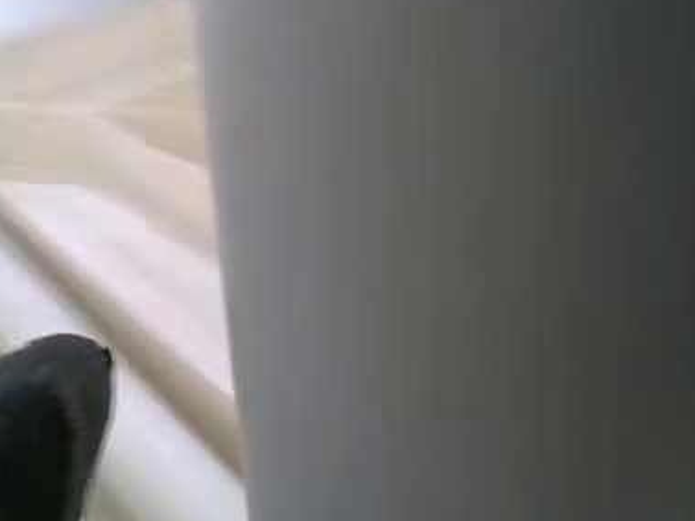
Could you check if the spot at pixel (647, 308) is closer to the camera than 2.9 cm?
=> Nope.
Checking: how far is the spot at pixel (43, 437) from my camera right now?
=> 6.8 cm.
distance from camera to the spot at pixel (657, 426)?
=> 7.0 cm.
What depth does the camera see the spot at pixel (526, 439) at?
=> 7.3 cm.
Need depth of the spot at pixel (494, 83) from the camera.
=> 6.3 cm.
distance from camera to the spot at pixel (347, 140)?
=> 7.2 cm.
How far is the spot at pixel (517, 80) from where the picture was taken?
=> 6.2 cm.
